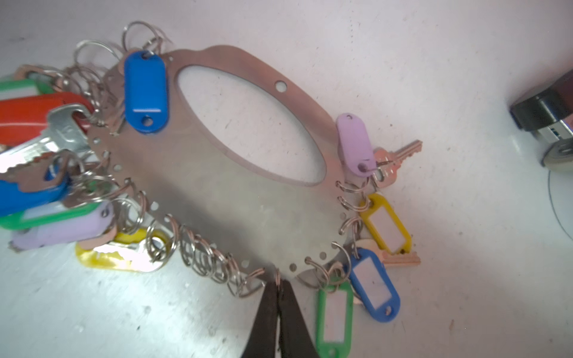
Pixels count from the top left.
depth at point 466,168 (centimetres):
16.4
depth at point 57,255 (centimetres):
10.9
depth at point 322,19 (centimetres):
15.9
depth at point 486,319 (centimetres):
14.9
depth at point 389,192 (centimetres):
14.9
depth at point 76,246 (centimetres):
10.9
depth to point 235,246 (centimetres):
12.0
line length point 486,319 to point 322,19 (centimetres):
24.6
